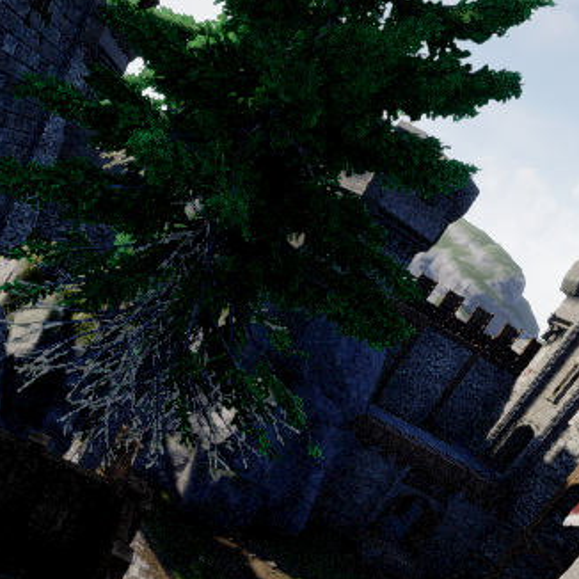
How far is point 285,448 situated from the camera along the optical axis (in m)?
23.6

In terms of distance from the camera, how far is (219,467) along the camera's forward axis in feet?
72.8

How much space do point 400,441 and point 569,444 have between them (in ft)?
25.6

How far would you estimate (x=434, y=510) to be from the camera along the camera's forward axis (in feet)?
90.6

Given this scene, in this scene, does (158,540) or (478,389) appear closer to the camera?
(158,540)

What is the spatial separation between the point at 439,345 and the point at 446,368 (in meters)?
1.50

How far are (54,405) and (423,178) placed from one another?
7.70 m

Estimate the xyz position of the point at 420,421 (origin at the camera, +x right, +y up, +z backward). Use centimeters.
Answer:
(764, -817, -3438)

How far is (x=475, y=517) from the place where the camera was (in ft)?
91.9

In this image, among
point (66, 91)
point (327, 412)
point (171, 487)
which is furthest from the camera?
point (327, 412)

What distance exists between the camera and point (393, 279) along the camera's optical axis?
6531mm

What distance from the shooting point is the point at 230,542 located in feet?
69.2

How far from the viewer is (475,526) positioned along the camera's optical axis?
28.1 metres

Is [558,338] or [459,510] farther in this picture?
[558,338]

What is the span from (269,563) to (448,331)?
1775 centimetres

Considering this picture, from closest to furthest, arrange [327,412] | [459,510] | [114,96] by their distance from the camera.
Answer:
[114,96] → [327,412] → [459,510]

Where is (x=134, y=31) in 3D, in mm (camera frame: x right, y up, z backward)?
(-1954, 3073, -7386)

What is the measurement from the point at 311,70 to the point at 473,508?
88.6 ft

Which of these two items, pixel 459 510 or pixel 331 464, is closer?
pixel 331 464

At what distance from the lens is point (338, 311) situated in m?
6.11

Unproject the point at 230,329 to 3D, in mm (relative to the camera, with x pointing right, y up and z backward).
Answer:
(-732, -523, -6763)

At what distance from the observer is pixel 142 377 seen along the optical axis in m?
6.47

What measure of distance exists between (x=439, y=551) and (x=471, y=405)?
9.46m
